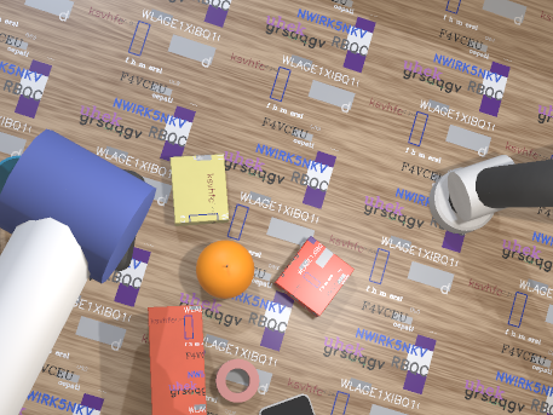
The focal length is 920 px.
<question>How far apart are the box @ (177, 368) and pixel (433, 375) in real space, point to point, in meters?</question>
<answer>0.357</answer>
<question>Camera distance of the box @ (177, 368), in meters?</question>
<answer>1.096</answer>
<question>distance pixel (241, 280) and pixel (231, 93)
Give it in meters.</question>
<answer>0.268</answer>
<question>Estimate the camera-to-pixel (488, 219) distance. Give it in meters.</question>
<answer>1.240</answer>
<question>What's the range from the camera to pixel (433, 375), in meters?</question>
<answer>1.228</answer>
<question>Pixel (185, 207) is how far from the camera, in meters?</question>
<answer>1.203</answer>
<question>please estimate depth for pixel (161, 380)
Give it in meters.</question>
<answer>1.092</answer>
